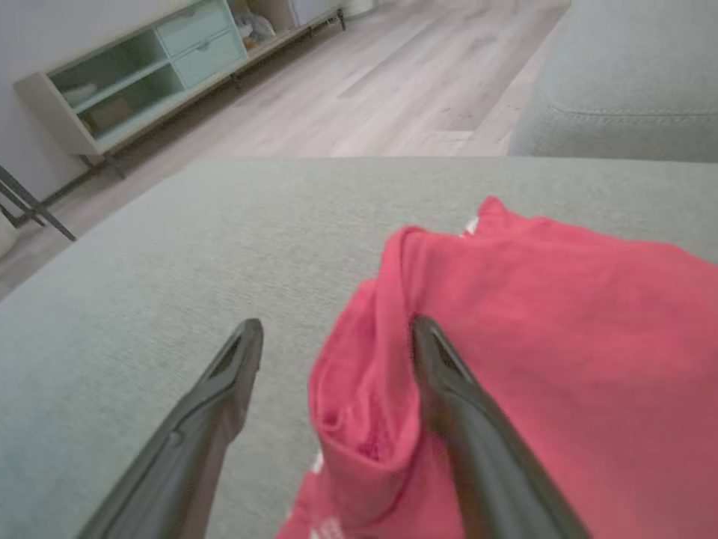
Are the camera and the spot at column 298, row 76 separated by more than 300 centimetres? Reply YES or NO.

NO

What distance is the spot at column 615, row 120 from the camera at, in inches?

I'd estimate 14.3 inches.

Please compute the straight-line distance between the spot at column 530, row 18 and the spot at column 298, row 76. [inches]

45.2 inches or so.

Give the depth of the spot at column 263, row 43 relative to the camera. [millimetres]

Depth: 2276 millimetres.

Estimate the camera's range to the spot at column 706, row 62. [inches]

Looks like 13.7 inches.

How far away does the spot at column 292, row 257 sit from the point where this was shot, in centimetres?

The camera is 23.6 centimetres from the spot at column 292, row 257.

